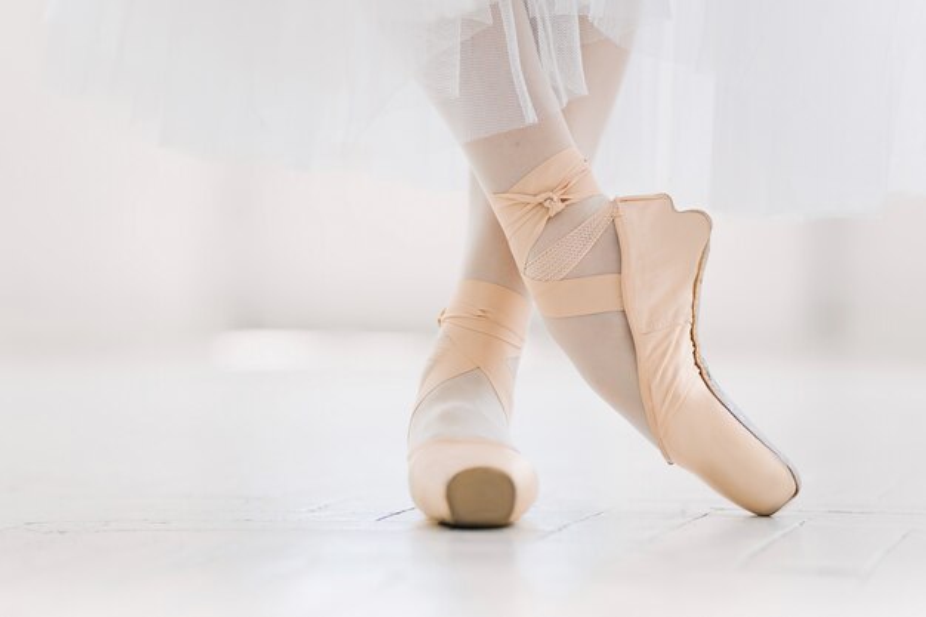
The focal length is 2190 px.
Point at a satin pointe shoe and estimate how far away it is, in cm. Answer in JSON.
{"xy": [650, 320], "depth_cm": 146.8}
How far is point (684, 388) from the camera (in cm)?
148.2
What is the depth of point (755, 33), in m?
1.66
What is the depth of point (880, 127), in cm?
171.6
